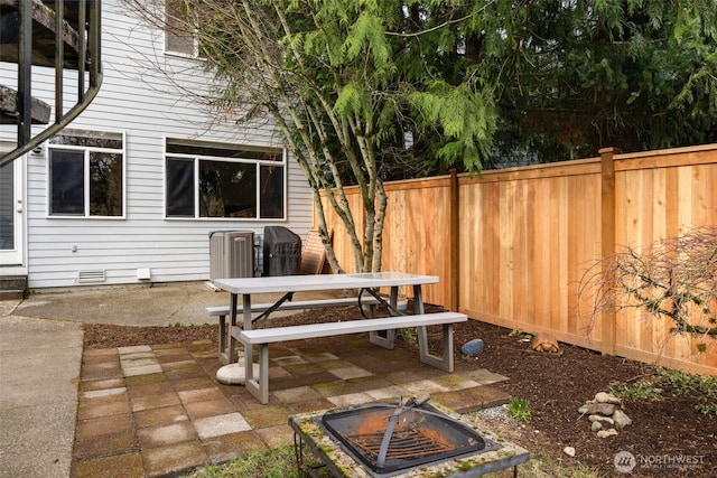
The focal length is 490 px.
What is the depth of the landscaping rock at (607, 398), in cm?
318.1
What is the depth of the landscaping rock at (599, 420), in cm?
299.9
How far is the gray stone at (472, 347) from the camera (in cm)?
455.1
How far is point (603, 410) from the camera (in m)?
3.066
